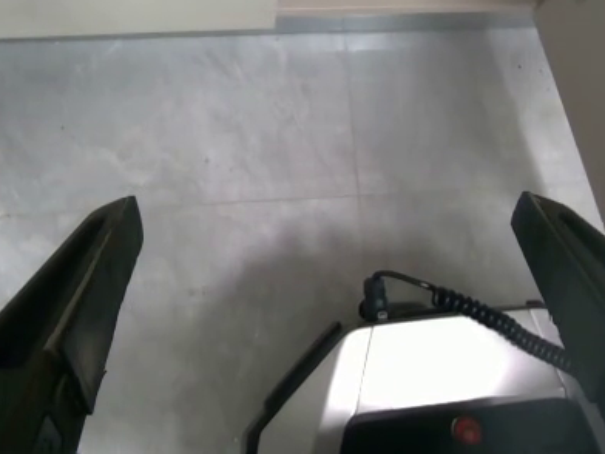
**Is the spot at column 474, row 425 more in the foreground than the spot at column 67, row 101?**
yes

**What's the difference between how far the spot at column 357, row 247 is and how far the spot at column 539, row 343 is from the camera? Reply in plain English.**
25.6 cm farther.

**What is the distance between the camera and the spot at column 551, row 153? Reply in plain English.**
About 84.1 cm.

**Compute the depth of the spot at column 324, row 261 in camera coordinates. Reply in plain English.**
78.0 cm.

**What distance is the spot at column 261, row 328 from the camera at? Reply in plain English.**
I'd estimate 75.7 cm.

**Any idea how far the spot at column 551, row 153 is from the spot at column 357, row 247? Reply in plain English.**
My estimate is 36.9 cm.

